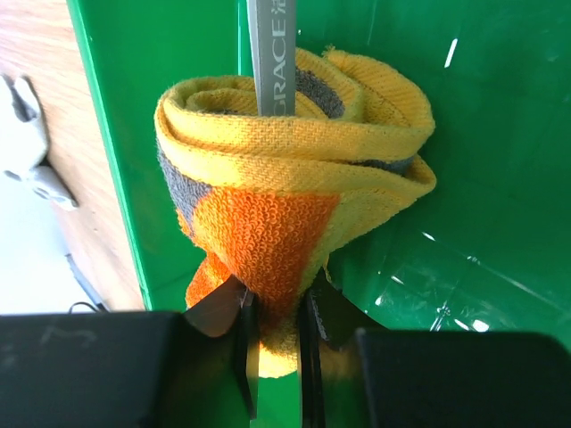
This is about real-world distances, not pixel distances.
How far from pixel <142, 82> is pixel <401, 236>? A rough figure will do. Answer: about 0.11 m
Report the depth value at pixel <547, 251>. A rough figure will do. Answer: about 0.10 m
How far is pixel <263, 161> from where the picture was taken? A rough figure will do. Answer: about 0.07 m
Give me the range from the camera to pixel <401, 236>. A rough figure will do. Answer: about 0.13 m
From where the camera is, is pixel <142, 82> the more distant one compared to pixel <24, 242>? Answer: nope
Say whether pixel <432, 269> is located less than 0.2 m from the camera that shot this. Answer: yep
